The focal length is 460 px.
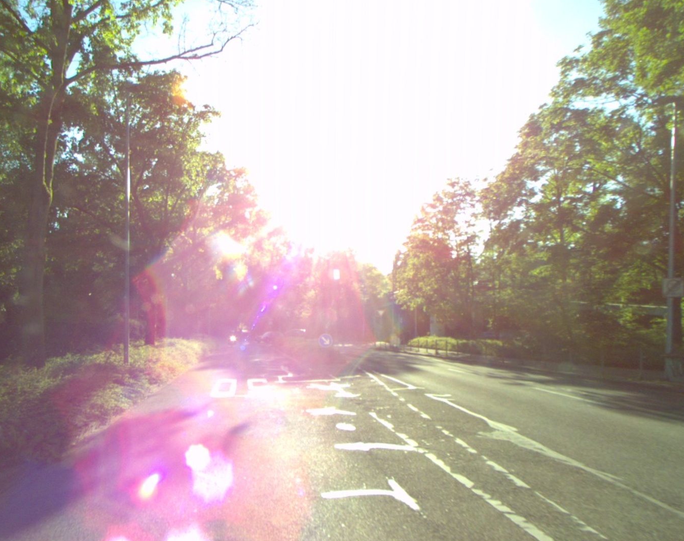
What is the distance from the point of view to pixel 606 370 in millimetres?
21653

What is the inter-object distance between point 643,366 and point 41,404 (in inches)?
838

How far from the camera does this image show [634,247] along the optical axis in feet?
64.8

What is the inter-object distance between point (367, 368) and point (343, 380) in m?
5.41

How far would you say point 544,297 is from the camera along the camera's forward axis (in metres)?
24.7

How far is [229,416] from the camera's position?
8.29 meters

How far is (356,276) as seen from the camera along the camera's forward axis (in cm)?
7477

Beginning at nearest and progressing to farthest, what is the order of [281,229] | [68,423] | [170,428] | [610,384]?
[68,423] → [170,428] → [610,384] → [281,229]

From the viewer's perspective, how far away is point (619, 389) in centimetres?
1602

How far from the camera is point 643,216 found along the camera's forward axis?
1954 cm

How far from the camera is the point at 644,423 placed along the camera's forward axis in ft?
31.6

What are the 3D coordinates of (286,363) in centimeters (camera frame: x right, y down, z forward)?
(-287, 452, 2206)

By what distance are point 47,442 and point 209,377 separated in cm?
1036

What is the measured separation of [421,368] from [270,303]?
193 ft

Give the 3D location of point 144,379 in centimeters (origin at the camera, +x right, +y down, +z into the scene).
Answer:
(-530, 285, 1127)

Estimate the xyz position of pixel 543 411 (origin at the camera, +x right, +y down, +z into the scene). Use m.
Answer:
(4.07, 3.02, 10.43)

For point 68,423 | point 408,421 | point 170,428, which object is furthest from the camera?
point 408,421

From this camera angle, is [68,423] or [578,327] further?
[578,327]

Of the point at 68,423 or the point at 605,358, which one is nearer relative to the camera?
the point at 68,423

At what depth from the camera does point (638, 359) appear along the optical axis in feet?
68.7

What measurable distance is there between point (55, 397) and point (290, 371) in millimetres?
11964

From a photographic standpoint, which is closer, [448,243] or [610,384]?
[610,384]

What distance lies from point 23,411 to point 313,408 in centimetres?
557
